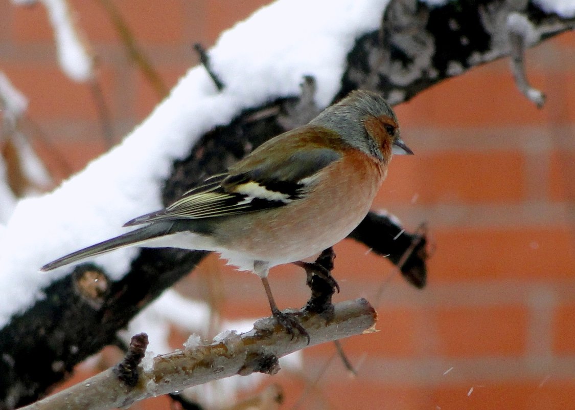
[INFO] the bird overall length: 14.4 cm
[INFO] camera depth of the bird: 40.0 cm
